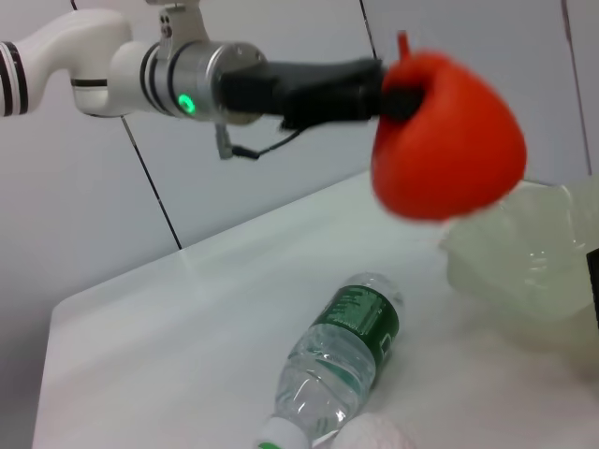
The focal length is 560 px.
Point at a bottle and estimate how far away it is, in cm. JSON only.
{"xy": [329, 371], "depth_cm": 38.5}
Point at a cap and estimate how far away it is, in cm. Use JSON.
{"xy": [279, 434], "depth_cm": 34.6}
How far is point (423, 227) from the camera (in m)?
0.667
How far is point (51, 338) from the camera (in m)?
0.707
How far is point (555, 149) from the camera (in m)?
0.629
